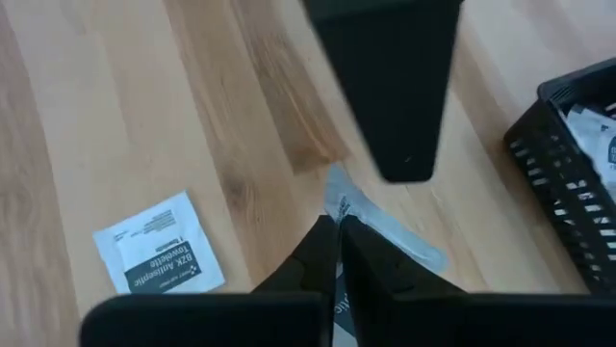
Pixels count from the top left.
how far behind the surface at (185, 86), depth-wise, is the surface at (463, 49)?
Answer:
About 3.3cm.
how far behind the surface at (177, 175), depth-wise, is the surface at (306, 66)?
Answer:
About 3.1cm.
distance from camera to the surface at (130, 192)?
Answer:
About 18.0cm.
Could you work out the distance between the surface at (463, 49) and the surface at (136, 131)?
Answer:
About 23.8cm.
